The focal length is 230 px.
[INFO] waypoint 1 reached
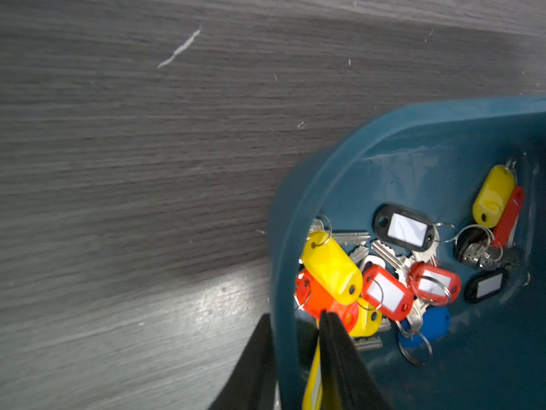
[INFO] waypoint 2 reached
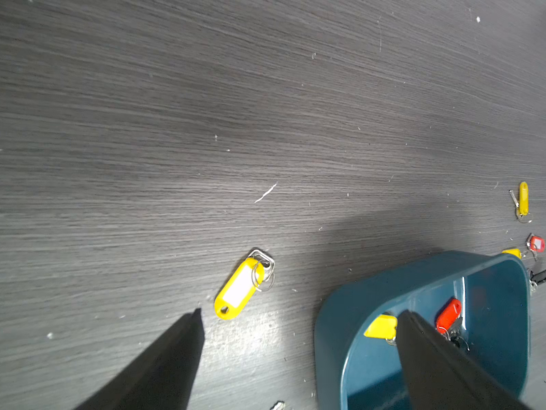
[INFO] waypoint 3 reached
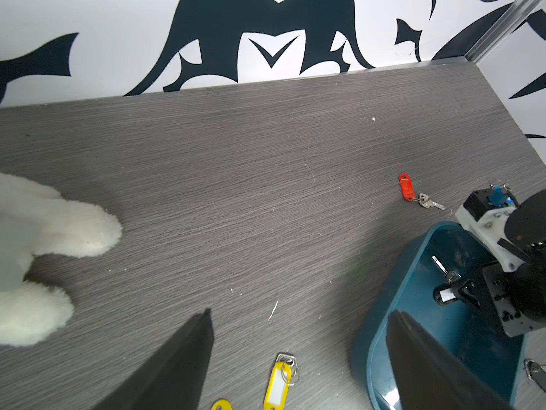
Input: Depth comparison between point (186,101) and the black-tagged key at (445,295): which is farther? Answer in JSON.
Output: {"estimate": "point (186,101)"}
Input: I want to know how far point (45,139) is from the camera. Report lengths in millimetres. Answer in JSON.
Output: {"estimate_mm": 327}
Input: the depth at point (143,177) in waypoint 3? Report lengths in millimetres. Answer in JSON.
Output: {"estimate_mm": 328}
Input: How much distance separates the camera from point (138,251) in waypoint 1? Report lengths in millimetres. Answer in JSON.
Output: {"estimate_mm": 108}
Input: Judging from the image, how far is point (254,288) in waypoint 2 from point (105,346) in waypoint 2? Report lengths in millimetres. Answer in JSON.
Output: {"estimate_mm": 102}
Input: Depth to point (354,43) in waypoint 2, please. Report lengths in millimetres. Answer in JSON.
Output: {"estimate_mm": 216}
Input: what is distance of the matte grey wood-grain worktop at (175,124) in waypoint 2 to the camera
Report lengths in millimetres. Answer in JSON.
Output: {"estimate_mm": 171}
